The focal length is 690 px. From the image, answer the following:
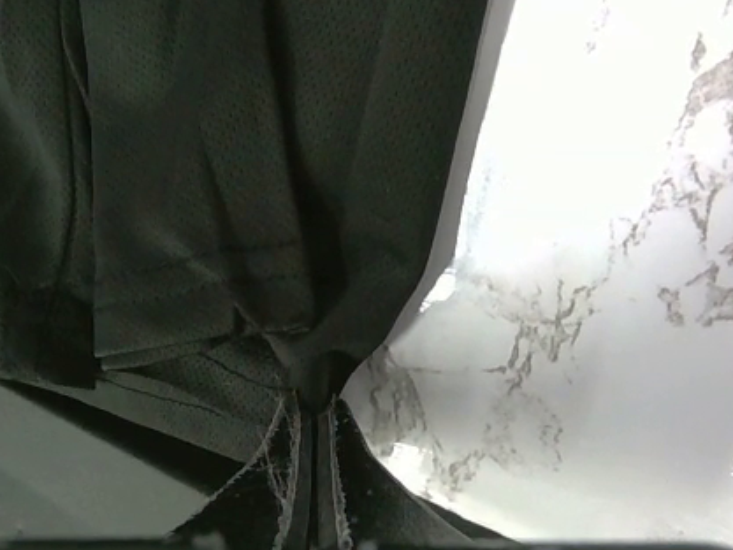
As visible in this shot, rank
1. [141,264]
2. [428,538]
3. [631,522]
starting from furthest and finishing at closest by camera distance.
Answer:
[141,264] > [631,522] > [428,538]

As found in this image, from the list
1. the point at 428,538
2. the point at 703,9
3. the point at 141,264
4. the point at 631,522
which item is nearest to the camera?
the point at 428,538

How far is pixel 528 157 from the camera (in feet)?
0.377

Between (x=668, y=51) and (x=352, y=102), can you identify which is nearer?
(x=668, y=51)

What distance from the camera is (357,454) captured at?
4.19 inches

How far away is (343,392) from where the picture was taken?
0.148m

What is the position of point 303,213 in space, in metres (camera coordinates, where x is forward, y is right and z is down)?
(0.137, -0.013, -0.012)

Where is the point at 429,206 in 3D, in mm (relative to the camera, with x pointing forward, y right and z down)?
(124, 11, -12)

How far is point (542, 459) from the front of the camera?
0.130 metres

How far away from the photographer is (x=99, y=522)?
0.208 meters

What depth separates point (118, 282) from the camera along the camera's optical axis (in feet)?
0.533

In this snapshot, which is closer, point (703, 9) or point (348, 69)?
point (703, 9)

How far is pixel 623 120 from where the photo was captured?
0.350ft

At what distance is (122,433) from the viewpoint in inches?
7.51

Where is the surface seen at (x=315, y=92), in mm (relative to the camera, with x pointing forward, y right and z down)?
(129, -10, -34)

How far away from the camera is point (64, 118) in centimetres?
15.4

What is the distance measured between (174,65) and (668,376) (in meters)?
0.107

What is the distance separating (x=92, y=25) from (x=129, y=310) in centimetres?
6.4

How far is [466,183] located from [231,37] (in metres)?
0.052

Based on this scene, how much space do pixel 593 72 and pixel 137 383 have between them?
0.130 meters

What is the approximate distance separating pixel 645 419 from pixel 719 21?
62 millimetres

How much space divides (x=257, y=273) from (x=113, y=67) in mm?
52

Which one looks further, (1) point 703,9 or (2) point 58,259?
(2) point 58,259
